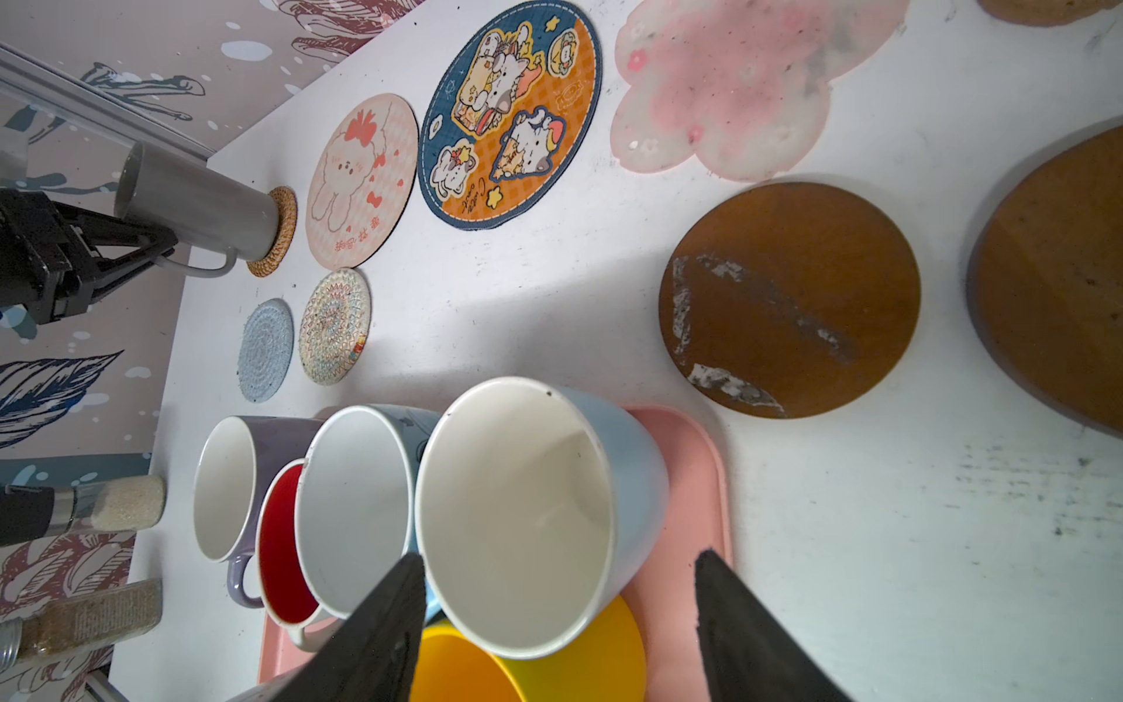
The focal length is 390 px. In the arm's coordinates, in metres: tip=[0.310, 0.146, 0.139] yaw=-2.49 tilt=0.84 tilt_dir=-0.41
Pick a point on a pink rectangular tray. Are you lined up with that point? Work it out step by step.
Pink rectangular tray: at (694, 485)
Going straight down, the gripper lands at: (597, 552)
Offset right in the image ≈ 0.009 m
Offset up in the image ≈ 0.012 m
Image right, in the arm's axes = (cos(yaw), sin(yaw)) = (cos(-2.49), sin(-2.49)) = (-0.795, -0.606)
Image up, in the arm's axes = (-sin(yaw), cos(yaw)) = (0.606, -0.795)
Move = offset right × image right + offset up × image up = 0.009 × (-0.795, -0.606) + 0.012 × (0.606, -0.795) = (0.000, -0.015) m
New position = tip + move = (0.310, 0.146) + (0.000, -0.015) = (0.310, 0.131) m
Length of the move = √(0.000² + (-0.015)²) = 0.015 m
Lined up (within 0.02 m)? 0.015 < 0.02, so yes
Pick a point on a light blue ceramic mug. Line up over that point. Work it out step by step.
Light blue ceramic mug: at (634, 479)
Going straight down, the gripper lands at: (597, 552)
Offset right in the image ≈ 0.007 m
Offset up in the image ≈ 0.017 m
Image right, in the arm's axes = (cos(yaw), sin(yaw)) = (cos(-2.49), sin(-2.49)) = (-0.795, -0.606)
Image up, in the arm's axes = (-sin(yaw), cos(yaw)) = (0.606, -0.795)
Move = offset right × image right + offset up × image up = 0.007 × (-0.795, -0.606) + 0.017 × (0.606, -0.795) = (0.005, -0.018) m
New position = tip + move = (0.310, 0.146) + (0.005, -0.018) = (0.315, 0.128) m
Length of the move = √(0.005² + (-0.018)²) = 0.019 m
Lined up to begin with (within 0.02 m)? 0.019 < 0.02, so yes
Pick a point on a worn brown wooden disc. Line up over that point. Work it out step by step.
Worn brown wooden disc: at (790, 298)
Going straight down, the gripper lands at: (597, 552)
Offset right in the image ≈ 0.061 m
Offset up in the image ≈ 0.093 m
Image right, in the arm's axes = (cos(yaw), sin(yaw)) = (cos(-2.49), sin(-2.49)) = (-0.795, -0.606)
Image up, in the arm's axes = (-sin(yaw), cos(yaw)) = (0.606, -0.795)
Move = offset right × image right + offset up × image up = 0.061 × (-0.795, -0.606) + 0.093 × (0.606, -0.795) = (0.008, -0.111) m
New position = tip + move = (0.310, 0.146) + (0.008, -0.111) = (0.318, 0.035) m
Length of the move = √(0.008² + (-0.111)²) = 0.111 m
Lined up to begin with (within 0.02 m)? 0.111 ≥ 0.02, so no
